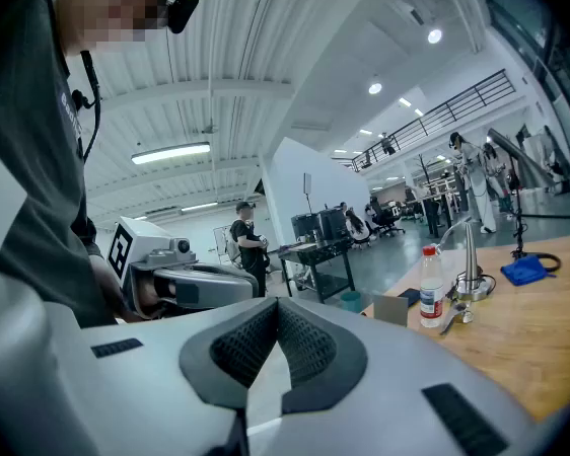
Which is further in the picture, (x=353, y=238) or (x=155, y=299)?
(x=353, y=238)

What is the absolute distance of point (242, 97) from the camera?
5.381 feet

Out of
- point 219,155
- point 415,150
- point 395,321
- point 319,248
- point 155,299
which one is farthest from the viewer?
point 415,150

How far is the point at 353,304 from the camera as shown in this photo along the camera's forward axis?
1.382m

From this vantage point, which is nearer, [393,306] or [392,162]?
[393,306]

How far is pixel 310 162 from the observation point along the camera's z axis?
3.655 m

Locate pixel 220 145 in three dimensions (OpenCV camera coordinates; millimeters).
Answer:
(-1195, -1540, 2524)

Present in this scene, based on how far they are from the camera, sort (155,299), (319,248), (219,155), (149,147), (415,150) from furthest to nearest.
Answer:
(415,150)
(219,155)
(149,147)
(319,248)
(155,299)

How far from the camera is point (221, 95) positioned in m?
1.345

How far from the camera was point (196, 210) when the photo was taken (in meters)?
4.265

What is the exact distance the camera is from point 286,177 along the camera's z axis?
10.829 ft

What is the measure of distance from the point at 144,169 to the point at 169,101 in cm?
188.4

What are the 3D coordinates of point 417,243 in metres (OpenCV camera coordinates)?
(2.425, 0.289, 2.299)

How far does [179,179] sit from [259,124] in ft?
7.980

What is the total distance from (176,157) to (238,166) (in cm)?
131.1

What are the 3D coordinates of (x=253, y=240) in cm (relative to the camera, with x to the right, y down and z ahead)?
(-47.6, 19.0, 225.1)

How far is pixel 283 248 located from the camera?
7.493 ft

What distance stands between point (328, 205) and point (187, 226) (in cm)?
406.1

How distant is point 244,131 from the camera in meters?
2.346

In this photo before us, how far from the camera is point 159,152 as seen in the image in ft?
5.567

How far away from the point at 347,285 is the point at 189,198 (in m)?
4.586

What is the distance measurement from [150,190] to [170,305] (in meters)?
4.568

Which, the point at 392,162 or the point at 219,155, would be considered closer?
the point at 219,155
